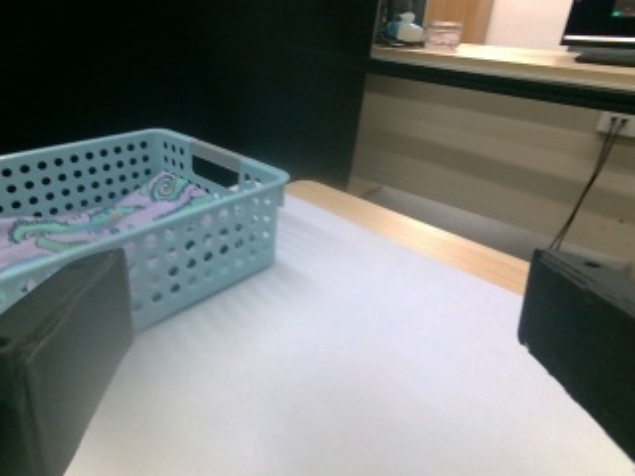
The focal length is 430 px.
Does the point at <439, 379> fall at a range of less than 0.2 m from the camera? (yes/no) no
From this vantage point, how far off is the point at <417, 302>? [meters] 0.353 m
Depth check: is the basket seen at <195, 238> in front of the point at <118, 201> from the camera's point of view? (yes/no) yes
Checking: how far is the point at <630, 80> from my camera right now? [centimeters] 104.2 cm
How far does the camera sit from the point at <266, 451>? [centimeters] 22.7 cm
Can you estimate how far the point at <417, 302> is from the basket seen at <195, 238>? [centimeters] 18.2 cm
